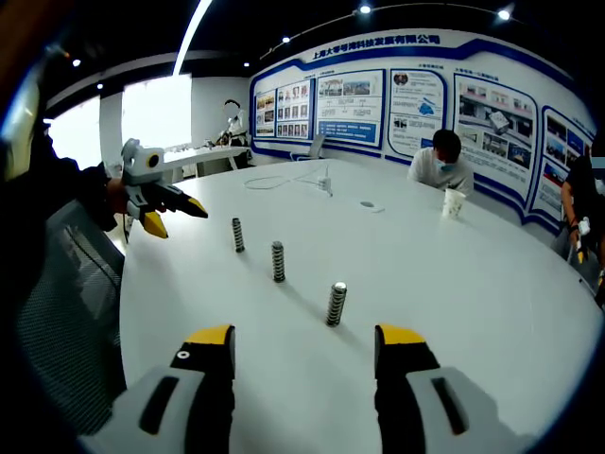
Compare the depth of the spot at (424, 112) and the spot at (402, 174); which is closer to the camera?
Answer: the spot at (424, 112)
Which one is closer to the lens, the spot at (179, 103) or the spot at (464, 254), in this image?
Answer: the spot at (464, 254)
closest to cam between the spot at (432, 291) and the spot at (393, 126)?
Answer: the spot at (432, 291)
What's the range from the camera to the spot at (188, 96)?
Answer: 302 cm
Quick check: how far is the spot at (432, 291) from the spot at (464, 254)?
Answer: 18 cm
